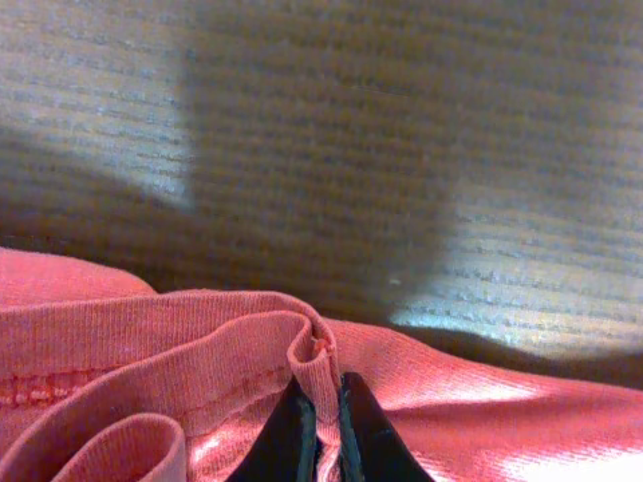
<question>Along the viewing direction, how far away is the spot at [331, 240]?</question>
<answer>around 0.087 metres</answer>
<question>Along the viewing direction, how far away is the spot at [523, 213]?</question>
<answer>around 0.083 metres</answer>
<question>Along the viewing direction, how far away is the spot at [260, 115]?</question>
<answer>around 0.078 metres</answer>
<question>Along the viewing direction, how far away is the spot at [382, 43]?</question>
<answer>around 0.073 metres</answer>
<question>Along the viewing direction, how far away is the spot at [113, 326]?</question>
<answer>around 0.088 metres</answer>
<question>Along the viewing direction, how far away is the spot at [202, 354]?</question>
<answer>around 0.089 metres</answer>
